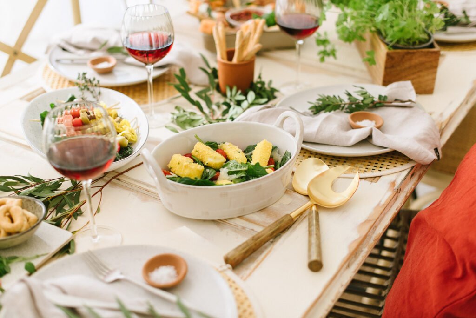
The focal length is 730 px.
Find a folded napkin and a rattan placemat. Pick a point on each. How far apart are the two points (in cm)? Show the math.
Folded napkin: at (391, 135), depth ~ 140.6 cm
Rattan placemat: at (128, 90), depth ~ 169.0 cm
Gap across the image ~ 56.3 cm
Depth gap = 169.0 - 140.6 = 28.4 cm
Total distance = sqrt(gap across the image**2 + depth gap**2) = sqrt(56.3**2 + 28.4**2) = 63.1 cm
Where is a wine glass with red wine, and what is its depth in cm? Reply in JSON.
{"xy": [82, 156], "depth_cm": 110.3}
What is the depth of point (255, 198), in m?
1.23
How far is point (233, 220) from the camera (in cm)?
123.8
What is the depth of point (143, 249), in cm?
110.7
